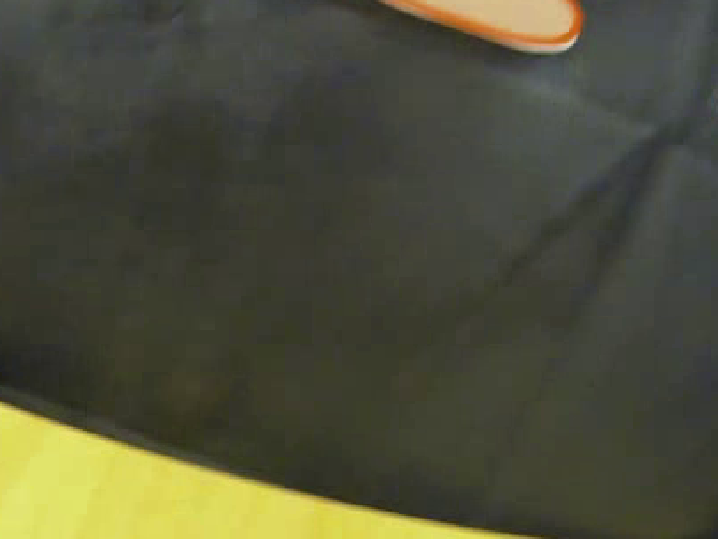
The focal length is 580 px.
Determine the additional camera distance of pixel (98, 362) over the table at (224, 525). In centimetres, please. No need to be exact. 9 cm
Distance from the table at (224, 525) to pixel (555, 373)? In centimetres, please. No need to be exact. 27 cm
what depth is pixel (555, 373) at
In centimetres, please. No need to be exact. 42 cm
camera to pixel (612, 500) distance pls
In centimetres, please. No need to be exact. 47 cm
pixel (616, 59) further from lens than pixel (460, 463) nope
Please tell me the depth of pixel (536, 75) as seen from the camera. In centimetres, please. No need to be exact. 36 cm
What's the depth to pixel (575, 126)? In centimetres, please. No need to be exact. 37 cm
